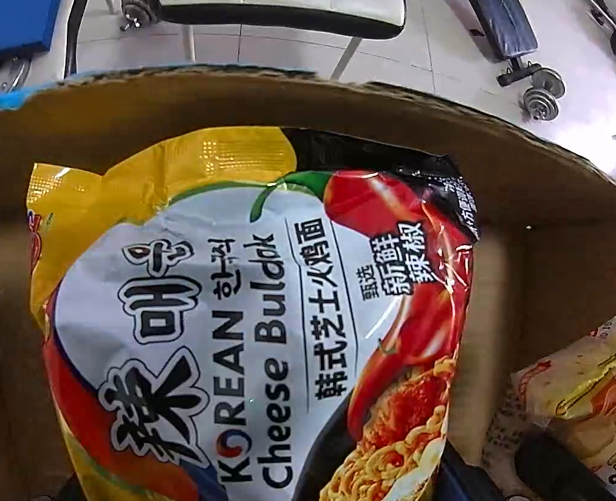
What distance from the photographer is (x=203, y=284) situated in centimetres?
6.6

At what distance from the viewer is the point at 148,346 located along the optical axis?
2.34 inches

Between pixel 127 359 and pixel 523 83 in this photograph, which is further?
pixel 523 83

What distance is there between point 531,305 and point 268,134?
0.215 meters

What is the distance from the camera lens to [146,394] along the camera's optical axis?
58 millimetres

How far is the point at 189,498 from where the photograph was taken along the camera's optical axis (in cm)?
5.8

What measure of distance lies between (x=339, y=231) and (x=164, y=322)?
3.8 cm

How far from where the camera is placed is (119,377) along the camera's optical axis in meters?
0.058

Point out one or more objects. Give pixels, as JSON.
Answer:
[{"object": "cracker bag", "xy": [598, 380]}]

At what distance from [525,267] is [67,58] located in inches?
24.35

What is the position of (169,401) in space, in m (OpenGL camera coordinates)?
(-0.024, -0.026, -0.059)

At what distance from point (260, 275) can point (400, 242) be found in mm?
29

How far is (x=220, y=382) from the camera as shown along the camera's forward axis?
0.061m

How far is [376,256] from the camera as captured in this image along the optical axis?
0.075m

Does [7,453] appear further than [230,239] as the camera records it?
Yes

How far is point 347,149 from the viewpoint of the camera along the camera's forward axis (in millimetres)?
86

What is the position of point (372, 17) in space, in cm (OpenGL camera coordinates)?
(12.7, 44.5, -60.2)

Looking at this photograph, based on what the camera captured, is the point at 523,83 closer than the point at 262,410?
No
